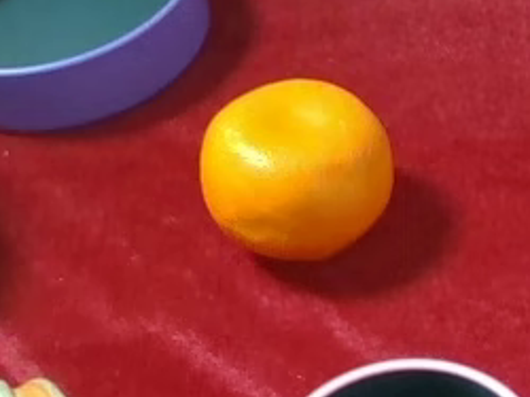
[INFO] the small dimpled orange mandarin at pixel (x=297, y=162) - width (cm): 7.3
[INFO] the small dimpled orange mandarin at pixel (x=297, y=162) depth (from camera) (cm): 46.7
